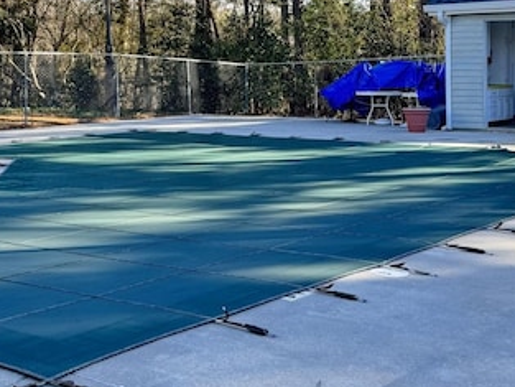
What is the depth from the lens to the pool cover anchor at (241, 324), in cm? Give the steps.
Edges: (218, 317), (269, 336)
Real size across the view ≈ 26.6 cm
Apparent size = sqrt((269 - 218)^2 + (336 - 317)^2) = 54 px
Focal length ≈ 920 px
Depth = focal length * real size / apparent size = 920 * 26.6 / 54 = 453.2 cm
